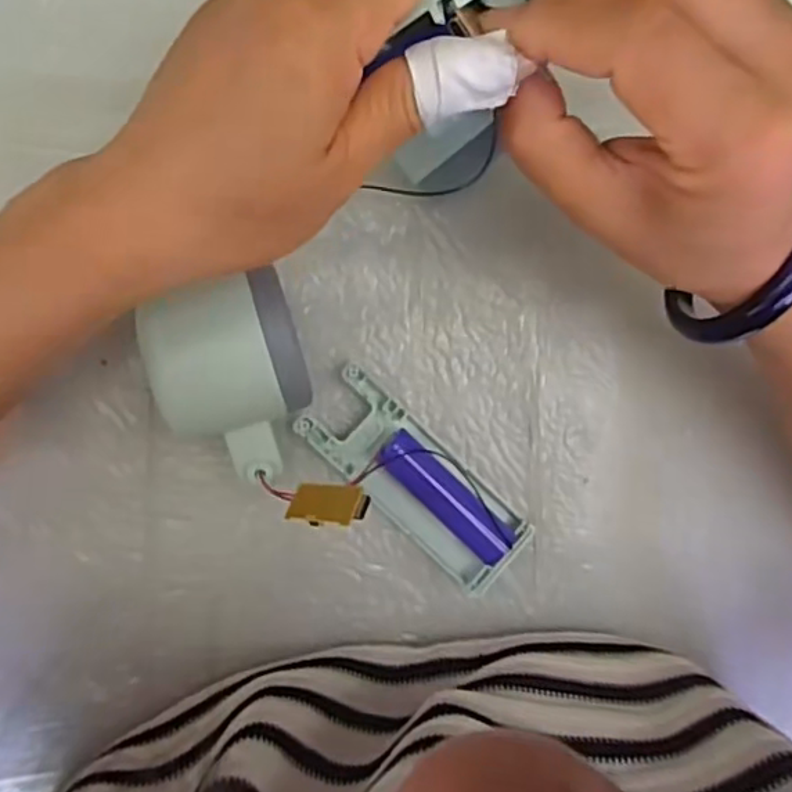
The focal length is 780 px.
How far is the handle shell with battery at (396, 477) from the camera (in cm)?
32.4
